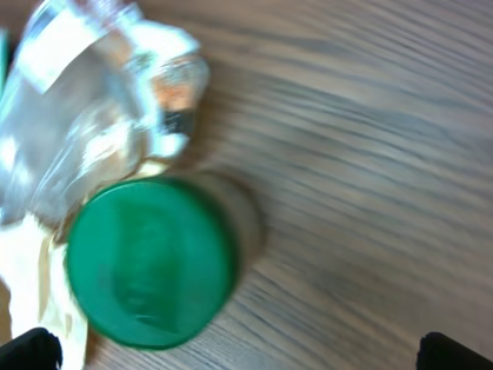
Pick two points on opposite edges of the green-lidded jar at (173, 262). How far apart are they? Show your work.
True size ≈ 6.3 cm
Edge pixels: (85, 205), (227, 297)
Size in the image = √((227 - 85)² + (297 - 205)²) = 169 px
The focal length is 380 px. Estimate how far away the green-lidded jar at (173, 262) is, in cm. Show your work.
Depth = focal length · true size / size in the image = 380 · 6.3 / 169 = 14.2 cm
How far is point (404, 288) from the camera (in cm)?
20.5
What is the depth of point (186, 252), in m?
0.14
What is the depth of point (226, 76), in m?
0.21
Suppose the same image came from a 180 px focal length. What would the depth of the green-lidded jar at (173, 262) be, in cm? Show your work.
Depth = focal length · true size / size in the image = 180 · 6.3 / 169 = 6.7 cm
